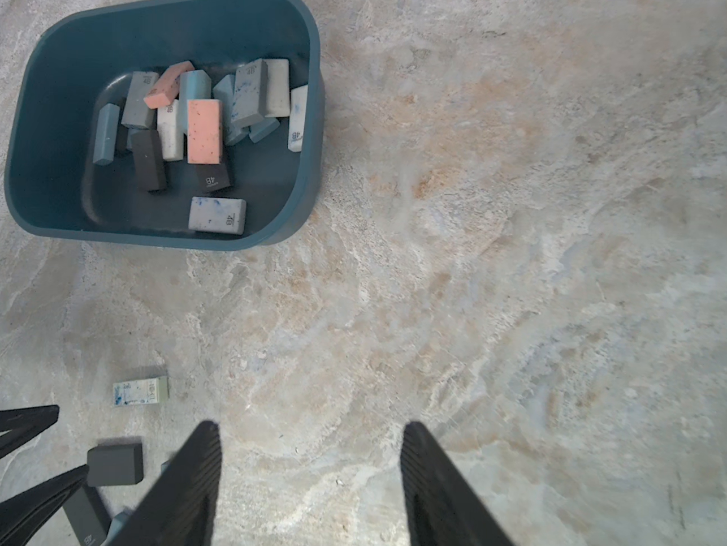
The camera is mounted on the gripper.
To point my fingers straight at the speckled pink eraser at (x=166, y=88), up or down in my image?
up
To aim at the blue eraser at (x=109, y=111), where should the TCP go, across and up or down, in mm? Leave out the unit. Positive means right and down.
[-170, -26]
is the white-sleeved eraser at (x=215, y=215) more right than the gripper fingers
no
Is the blue eraser at (x=109, y=111) still farther away than 100 mm along the line the tool tip is pointing?
yes
would 400 mm of forward travel leave the gripper short of the speckled pink eraser at (x=166, y=88)
no
Could you tell me how far to the left or right the speckled pink eraser at (x=166, y=88) is from the fingers, in mm? Leave out the unit. Count right as positive.
-118
